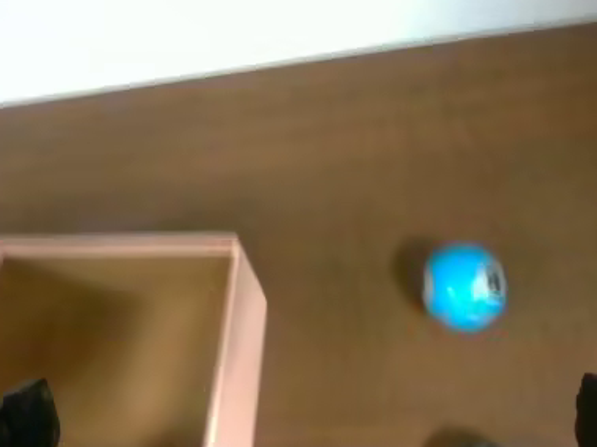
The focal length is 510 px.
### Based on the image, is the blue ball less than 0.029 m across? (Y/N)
N

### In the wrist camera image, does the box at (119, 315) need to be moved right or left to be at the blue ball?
right

